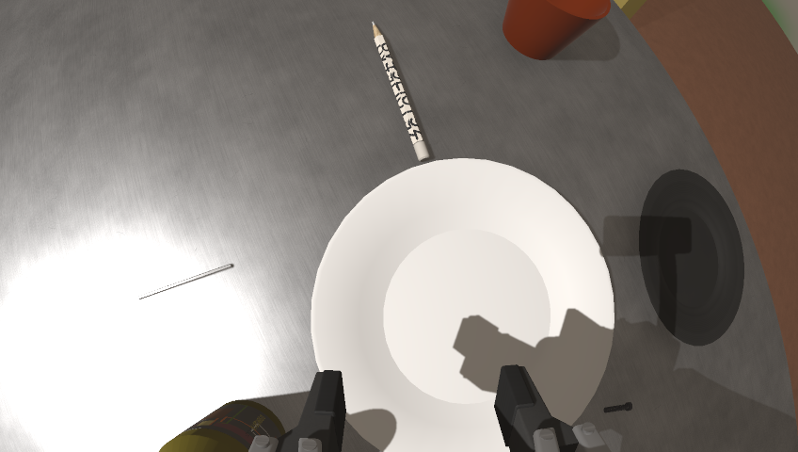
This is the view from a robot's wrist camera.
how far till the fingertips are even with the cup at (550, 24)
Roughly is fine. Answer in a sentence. In the gripper's forward direction, the gap from the tips to the cup at (550, 24) measures 20 cm.
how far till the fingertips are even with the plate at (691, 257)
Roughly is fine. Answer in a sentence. In the gripper's forward direction, the gap from the tips to the plate at (691, 257) measures 16 cm.
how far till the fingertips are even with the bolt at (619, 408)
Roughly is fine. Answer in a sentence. In the gripper's forward direction, the gap from the tips to the bolt at (619, 408) measures 8 cm.
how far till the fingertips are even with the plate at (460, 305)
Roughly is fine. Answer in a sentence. In the gripper's forward direction, the gap from the tips to the plate at (460, 305) measures 12 cm.
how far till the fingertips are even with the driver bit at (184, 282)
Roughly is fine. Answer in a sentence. In the gripper's forward direction, the gap from the tips to the driver bit at (184, 282) measures 11 cm.
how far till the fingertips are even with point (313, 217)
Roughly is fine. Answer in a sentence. In the gripper's forward direction, the gap from the tips to point (313, 217) measures 15 cm.
